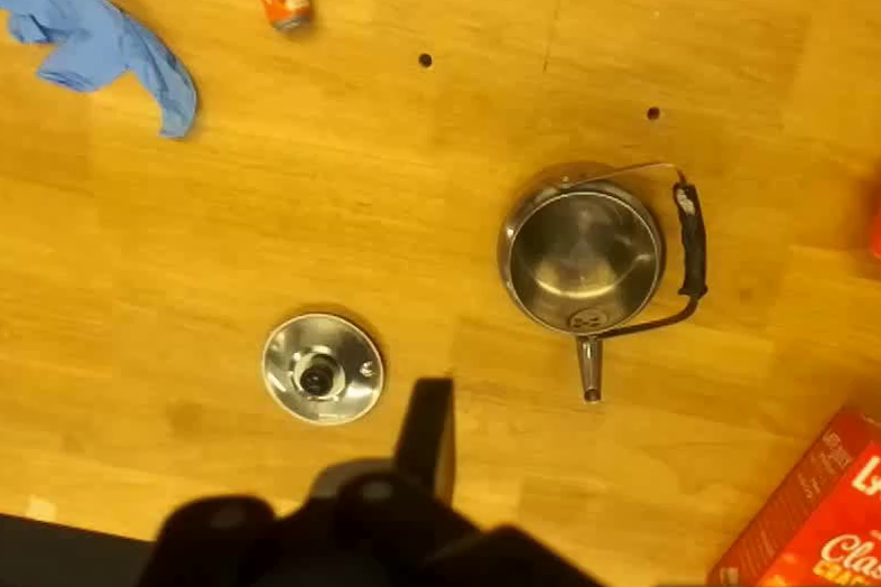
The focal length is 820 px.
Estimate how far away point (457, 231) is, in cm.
59.9
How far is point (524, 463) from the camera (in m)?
0.670
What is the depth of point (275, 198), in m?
0.596
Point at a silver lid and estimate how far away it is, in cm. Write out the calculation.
Position in the image: (323, 366)
Endpoints: (262, 369), (383, 369)
Span in the image = 383 - 262 = 121 px
Real span ≈ 9.5 cm
Distance = focal length × real span / span in the image = 820 × 9.5 / 121 = 64.4 cm
